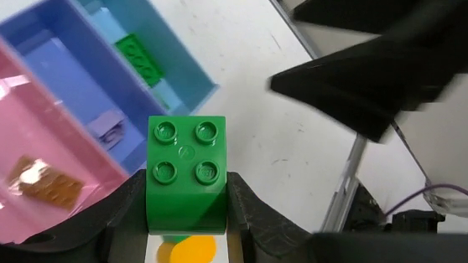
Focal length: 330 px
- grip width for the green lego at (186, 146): 0.031 m
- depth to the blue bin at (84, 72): 0.360 m
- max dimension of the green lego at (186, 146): 0.047 m
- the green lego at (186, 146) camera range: 0.132 m
